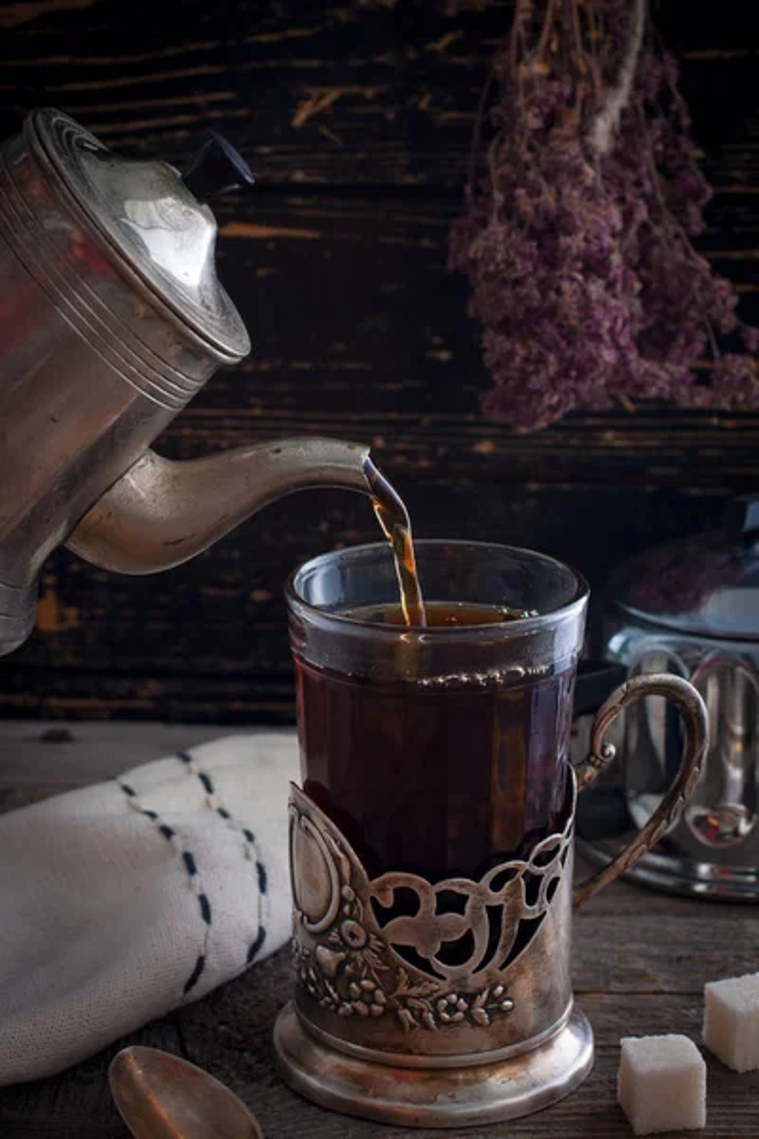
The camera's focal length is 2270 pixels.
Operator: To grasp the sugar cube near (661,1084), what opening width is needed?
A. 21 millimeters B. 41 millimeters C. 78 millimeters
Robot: A. 21 millimeters
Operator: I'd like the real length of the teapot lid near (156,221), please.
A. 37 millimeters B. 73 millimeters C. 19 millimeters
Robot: B. 73 millimeters
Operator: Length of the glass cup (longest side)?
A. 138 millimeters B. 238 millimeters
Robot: A. 138 millimeters
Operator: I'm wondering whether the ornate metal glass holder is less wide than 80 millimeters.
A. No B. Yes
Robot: A. No
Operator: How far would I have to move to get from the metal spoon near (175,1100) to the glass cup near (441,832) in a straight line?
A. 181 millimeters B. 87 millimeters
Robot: B. 87 millimeters
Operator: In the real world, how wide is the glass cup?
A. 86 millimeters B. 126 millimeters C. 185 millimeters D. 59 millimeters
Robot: A. 86 millimeters
